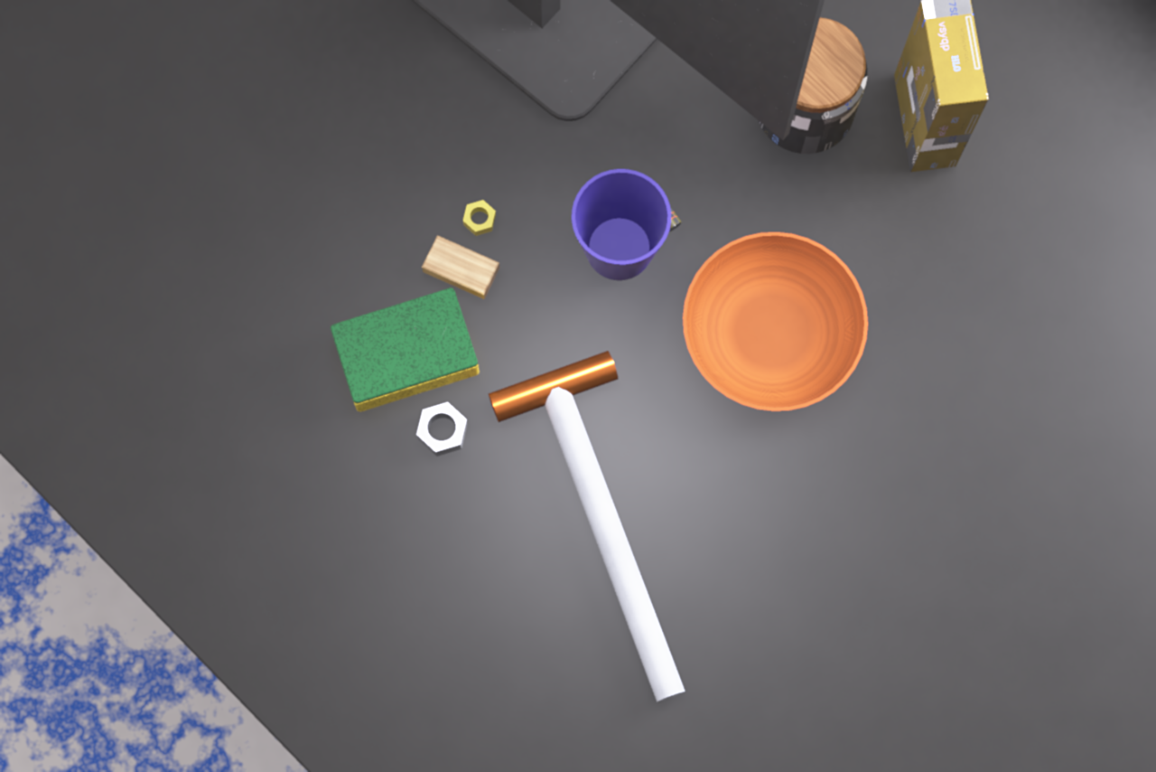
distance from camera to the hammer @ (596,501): 6.8 feet
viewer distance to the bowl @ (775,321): 7.0 feet
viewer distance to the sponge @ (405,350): 6.8 feet
